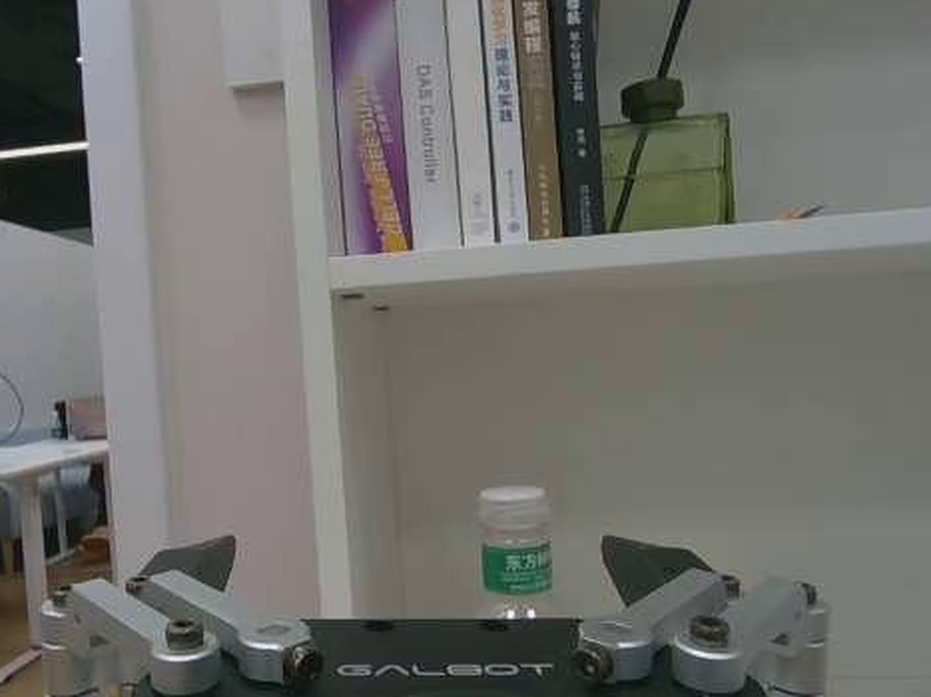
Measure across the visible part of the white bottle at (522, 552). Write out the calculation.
True size ≈ 3.9 cm
Edge pixels: (481, 552), (549, 552)
Apparent size = 549 - 481 = 68 px
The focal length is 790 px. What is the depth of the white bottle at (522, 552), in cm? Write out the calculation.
Distance from the camera = focal length × true size / apparent size = 790 × 3.9 / 68 = 45.3 cm
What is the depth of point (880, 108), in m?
0.620
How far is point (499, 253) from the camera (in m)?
0.428
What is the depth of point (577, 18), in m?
0.469
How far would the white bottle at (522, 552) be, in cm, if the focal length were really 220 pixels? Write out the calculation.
Distance from the camera = focal length × true size / apparent size = 220 × 3.9 / 68 = 12.6 cm
